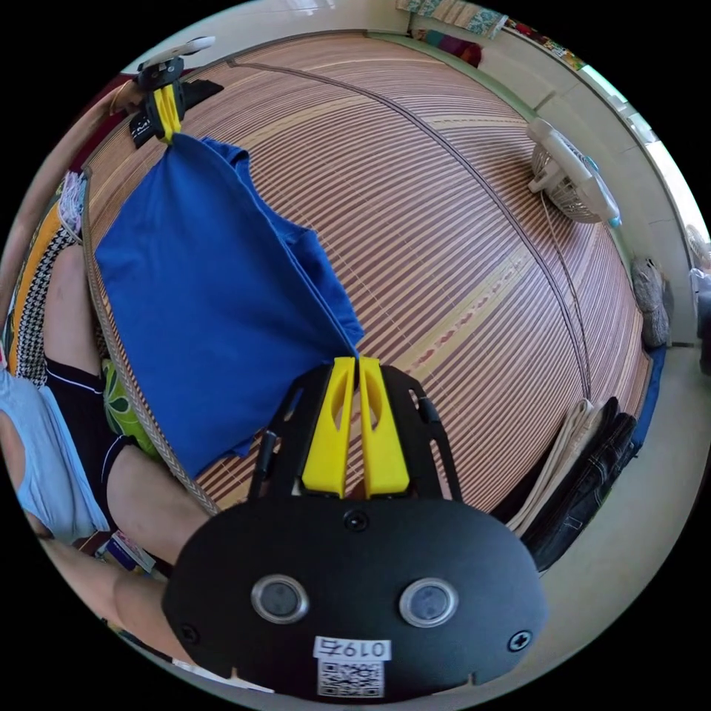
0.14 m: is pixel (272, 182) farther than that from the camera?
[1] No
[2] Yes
[2]
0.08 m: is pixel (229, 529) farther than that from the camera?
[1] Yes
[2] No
[2]
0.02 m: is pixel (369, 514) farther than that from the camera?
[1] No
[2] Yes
[2]
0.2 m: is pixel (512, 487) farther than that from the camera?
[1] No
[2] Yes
[2]
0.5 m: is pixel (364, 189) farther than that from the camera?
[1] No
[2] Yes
[1]
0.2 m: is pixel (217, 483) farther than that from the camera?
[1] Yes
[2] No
[1]
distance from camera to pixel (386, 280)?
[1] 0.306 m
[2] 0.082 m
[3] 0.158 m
[1]
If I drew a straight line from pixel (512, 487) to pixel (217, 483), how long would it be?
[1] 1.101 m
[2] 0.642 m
[2]
